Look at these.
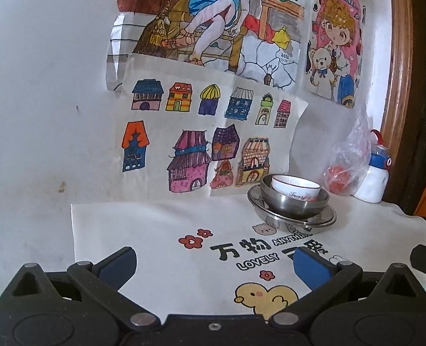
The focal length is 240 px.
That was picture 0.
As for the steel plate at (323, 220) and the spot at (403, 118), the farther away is the spot at (403, 118).
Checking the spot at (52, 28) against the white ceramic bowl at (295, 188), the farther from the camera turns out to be the white ceramic bowl at (295, 188).
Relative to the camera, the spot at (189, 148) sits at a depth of 0.421 metres.
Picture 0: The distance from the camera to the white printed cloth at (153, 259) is 0.268 metres.
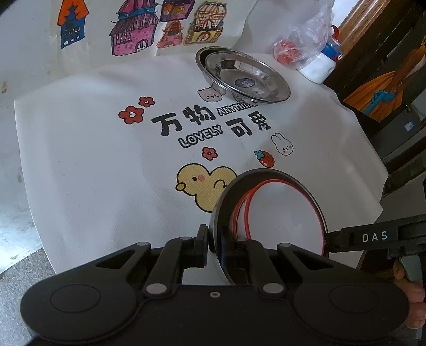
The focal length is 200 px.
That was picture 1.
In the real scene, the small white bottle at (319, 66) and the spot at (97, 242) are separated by 0.628 metres, point to point.
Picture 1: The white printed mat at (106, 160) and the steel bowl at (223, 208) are 0.132 metres apart.
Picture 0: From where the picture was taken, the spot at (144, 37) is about 0.317 metres away.
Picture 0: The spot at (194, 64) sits 0.372 metres from the camera.
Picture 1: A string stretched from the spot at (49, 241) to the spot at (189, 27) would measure 0.380 metres.
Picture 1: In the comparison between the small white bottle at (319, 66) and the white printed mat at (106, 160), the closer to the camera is the white printed mat.
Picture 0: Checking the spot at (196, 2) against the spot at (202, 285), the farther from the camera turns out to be the spot at (196, 2).
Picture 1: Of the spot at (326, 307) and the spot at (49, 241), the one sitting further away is the spot at (49, 241).
